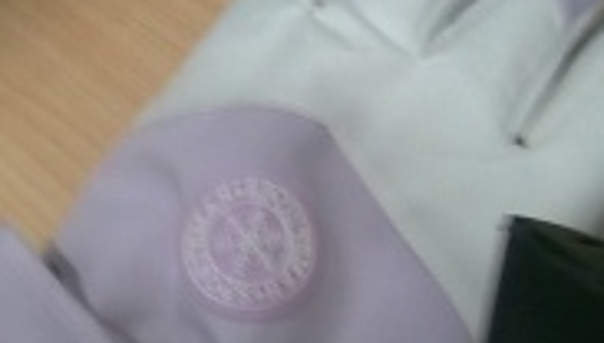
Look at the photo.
Out of the surface at (61, 202) and the top glove located at (391, 143), which one is the farther away? Answer: surface at (61, 202)
In terms of distance to the camera, which is greater: the surface at (308, 281) or the surface at (401, 113)? Answer: surface at (401, 113)
Please compute the straight-line distance between the top glove located at (391, 143) and the surface at (61, 202). I need it in centimeters. Roughly is fine. Digits only. Answer: 13
Let me know the depth of the surface at (582, 252). I need it in centimeters. Roughly is fine. Digits only. Answer: 9
